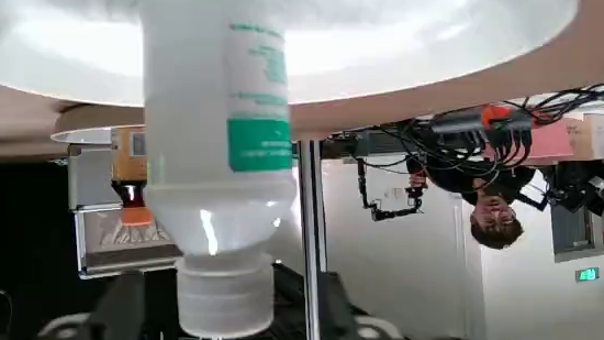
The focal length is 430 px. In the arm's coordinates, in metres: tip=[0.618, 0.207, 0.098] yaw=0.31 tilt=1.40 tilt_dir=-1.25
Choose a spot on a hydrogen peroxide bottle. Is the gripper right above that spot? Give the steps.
Hydrogen peroxide bottle: pixel (221, 155)
Spot straight below the gripper: (211, 28)
Gap right in the image ≈ 0.004 m
Gap up in the image ≈ 0.047 m (as if seen from straight overhead; perspective puts the point's pixel below the landing spot)
Image right, in the arm's axes = (cos(yaw), sin(yaw)) = (cos(0.31), sin(0.31)) = (0.952, 0.305)
Image up, in the arm's axes = (-sin(yaw), cos(yaw)) = (-0.305, 0.952)
Move = gap right × image right + gap up × image up = 0.004 × (0.952, 0.305) + 0.047 × (-0.305, 0.952) = (-0.011, 0.046) m
Goal = tip + move = (0.618, 0.207) + (-0.011, 0.046) = (0.607, 0.253) m
Length of the move = √((-0.011)² + 0.046²) = 0.047 m
Lined up (within 0.02 m)? 0.047 ≥ 0.02, so no
